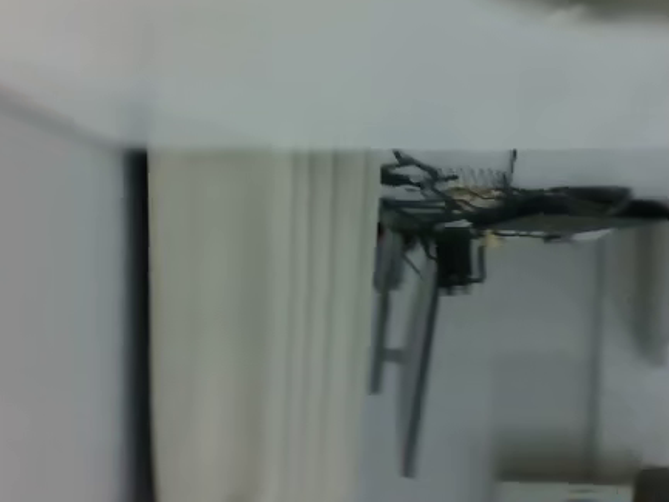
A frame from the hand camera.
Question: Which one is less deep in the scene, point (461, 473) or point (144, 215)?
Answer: point (144, 215)

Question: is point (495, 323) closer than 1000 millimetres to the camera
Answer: no

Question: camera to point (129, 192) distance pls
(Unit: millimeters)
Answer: ~720 millimetres

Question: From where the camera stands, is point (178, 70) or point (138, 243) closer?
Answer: point (178, 70)

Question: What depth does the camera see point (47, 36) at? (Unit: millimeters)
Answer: ~432 millimetres

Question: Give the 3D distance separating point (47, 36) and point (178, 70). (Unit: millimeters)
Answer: ~72 millimetres

